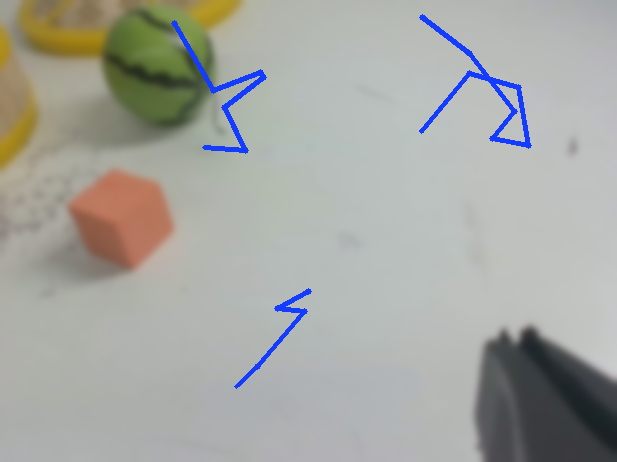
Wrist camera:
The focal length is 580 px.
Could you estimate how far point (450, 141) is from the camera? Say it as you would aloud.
Thirty-seven centimetres.
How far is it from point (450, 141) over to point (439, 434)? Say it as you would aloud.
Twenty centimetres.
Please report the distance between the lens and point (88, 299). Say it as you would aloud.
Thirty centimetres.
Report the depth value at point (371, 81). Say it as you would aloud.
Forty-three centimetres.
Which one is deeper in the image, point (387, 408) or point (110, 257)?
Point (110, 257).
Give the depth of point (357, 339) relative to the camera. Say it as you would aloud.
Twenty-seven centimetres.
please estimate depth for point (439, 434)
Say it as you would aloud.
Twenty-three centimetres.
